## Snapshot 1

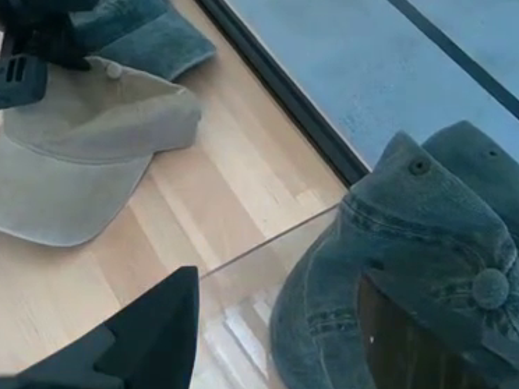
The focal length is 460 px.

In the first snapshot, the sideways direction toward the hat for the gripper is left.
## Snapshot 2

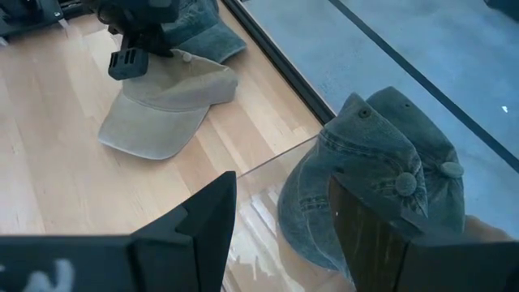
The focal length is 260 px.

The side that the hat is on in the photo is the left.
